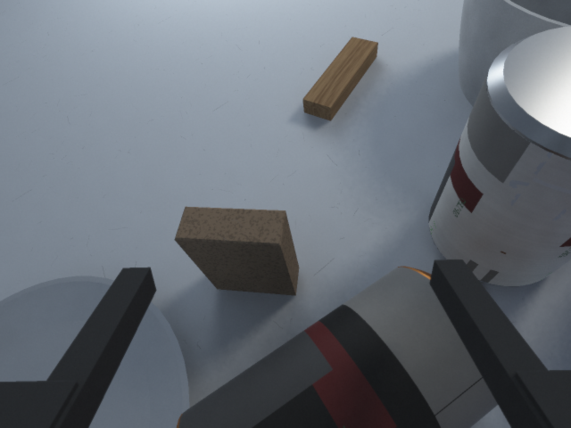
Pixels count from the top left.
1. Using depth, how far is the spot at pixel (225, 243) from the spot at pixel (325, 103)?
16.3 cm
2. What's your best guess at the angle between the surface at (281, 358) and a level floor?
50 degrees
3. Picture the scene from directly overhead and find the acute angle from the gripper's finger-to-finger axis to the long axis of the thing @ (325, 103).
58 degrees
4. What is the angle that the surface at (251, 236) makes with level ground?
0 degrees
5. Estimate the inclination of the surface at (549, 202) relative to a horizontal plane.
90 degrees
